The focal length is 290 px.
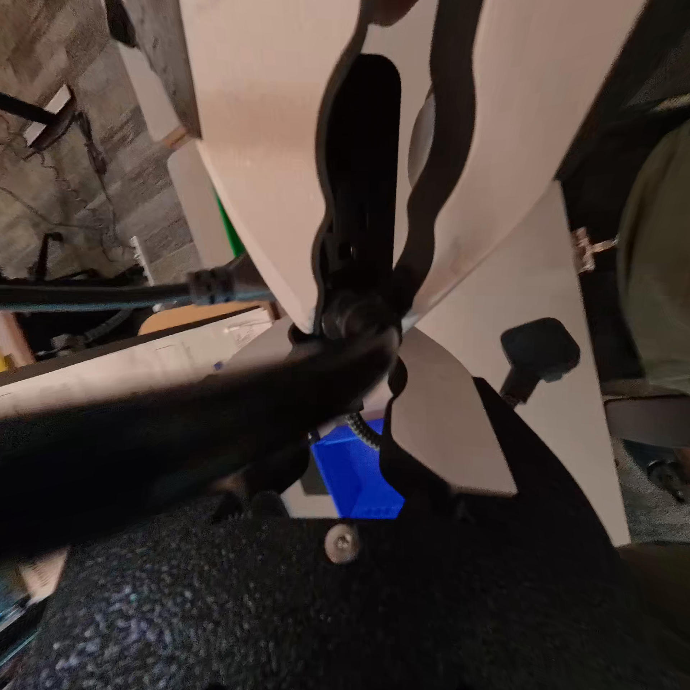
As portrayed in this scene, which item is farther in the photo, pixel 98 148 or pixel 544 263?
pixel 98 148

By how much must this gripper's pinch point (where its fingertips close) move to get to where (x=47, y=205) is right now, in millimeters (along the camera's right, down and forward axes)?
(-2024, -939, 1830)

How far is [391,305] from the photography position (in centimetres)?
8.6

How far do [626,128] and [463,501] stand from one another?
678mm

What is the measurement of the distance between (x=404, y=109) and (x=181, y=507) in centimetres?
64.9

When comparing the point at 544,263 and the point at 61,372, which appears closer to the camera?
the point at 61,372

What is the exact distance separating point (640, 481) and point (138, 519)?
1616 millimetres

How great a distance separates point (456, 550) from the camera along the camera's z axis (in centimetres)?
4.8

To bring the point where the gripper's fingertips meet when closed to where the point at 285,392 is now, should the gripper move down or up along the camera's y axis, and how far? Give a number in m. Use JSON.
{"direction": "down", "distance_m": 0.019}

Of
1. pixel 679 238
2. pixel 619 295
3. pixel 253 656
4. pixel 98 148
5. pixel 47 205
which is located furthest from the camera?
pixel 47 205

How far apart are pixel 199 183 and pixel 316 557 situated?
84.8 centimetres

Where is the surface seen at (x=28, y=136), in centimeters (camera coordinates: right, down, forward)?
(-200.3, -132.2, 183.4)

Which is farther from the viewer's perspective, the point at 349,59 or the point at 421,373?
the point at 421,373

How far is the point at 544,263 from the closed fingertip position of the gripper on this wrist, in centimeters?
50.0

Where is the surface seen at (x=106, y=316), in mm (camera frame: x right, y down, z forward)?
(-1493, -179, 1809)

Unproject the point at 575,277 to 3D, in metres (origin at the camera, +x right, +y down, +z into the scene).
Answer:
(0.381, -0.111, 0.478)

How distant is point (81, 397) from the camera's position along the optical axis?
1.381 ft

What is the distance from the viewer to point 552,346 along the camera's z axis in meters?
0.16

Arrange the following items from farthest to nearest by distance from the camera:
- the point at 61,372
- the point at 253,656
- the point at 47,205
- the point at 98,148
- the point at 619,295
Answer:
the point at 47,205
the point at 98,148
the point at 619,295
the point at 61,372
the point at 253,656

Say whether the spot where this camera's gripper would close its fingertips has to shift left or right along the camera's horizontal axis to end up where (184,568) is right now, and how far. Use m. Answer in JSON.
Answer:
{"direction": "left", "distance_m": 0.025}

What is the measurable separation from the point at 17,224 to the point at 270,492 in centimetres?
332.2

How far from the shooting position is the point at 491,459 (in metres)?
0.07

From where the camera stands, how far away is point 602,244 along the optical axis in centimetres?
47.1

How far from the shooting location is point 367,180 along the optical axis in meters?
0.10

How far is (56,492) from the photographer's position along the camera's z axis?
3.2 cm

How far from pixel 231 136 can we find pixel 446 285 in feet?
0.19

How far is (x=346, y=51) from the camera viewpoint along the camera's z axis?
0.05m
